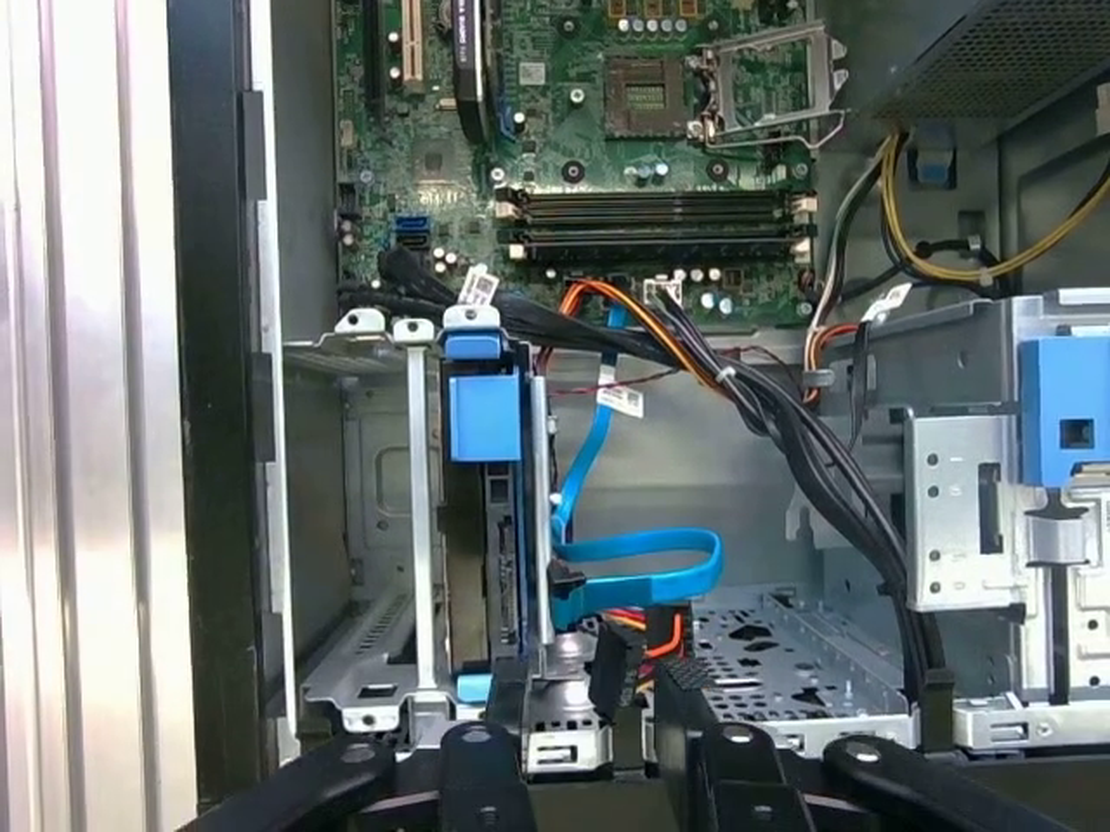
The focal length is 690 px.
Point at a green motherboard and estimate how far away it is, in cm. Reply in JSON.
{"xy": [587, 177], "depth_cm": 35.3}
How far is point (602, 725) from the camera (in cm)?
20.9
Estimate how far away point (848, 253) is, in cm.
36.5
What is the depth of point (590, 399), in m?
0.370
